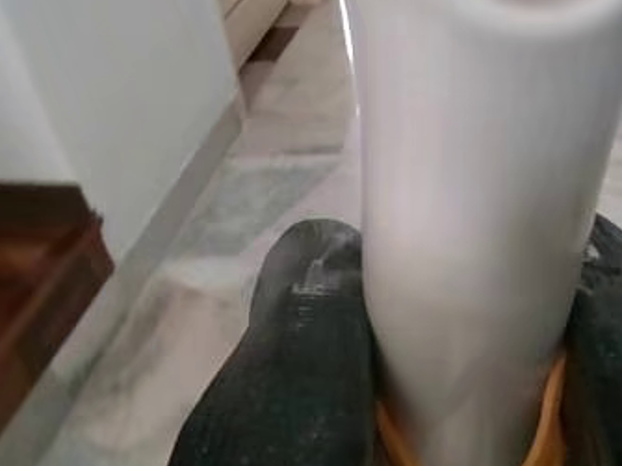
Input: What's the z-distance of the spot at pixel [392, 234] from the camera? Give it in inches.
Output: Around 2.6 in.
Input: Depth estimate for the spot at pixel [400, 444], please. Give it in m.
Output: Looks like 0.077 m.
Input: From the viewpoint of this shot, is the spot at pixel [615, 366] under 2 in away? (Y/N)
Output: N
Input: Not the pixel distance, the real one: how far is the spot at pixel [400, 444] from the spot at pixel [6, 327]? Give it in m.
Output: Around 1.022 m, point to point.
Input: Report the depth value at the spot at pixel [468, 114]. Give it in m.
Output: 0.056 m.
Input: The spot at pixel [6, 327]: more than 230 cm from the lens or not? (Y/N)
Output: N
